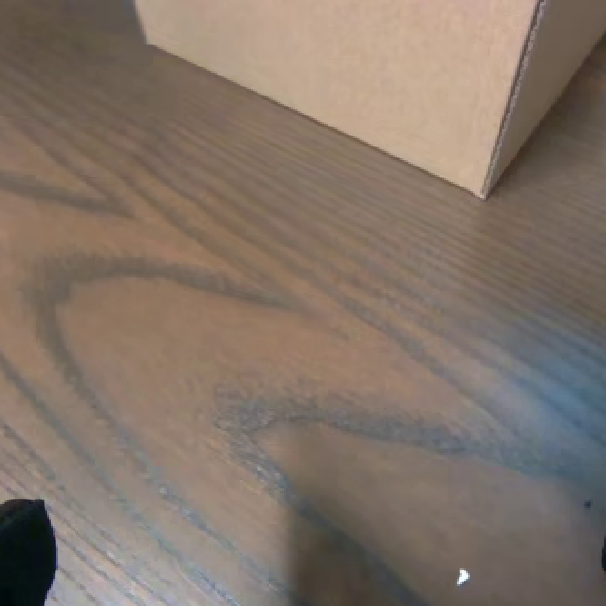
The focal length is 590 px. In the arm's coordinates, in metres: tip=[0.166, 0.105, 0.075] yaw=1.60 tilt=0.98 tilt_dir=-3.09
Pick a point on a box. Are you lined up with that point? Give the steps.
Box: at (434, 75)
Where the gripper would land, going straight down: (332, 605)
Gap right in the image ≈ 0.038 m
Gap up in the image ≈ 0.165 m
Image right, in the arm's axes = (cos(yaw), sin(yaw)) = (cos(1.60), sin(1.60)) = (-0.029, 1.000)
Image up, in the arm's axes = (-sin(yaw), cos(yaw)) = (-1.000, -0.029)
Move = gap right * image right + gap up * image up = 0.038 * (-0.029, 1.000) + 0.165 * (-1.000, -0.029) = (-0.166, 0.033) m
Target = tip + move = (0.166, 0.105) + (-0.166, 0.033) = (0.000, 0.138) m
Length of the move = sqrt((-0.166)^2 + 0.033^2) = 0.169 m
Lined up (within 0.02 m)? 0.169 >= 0.02, so no
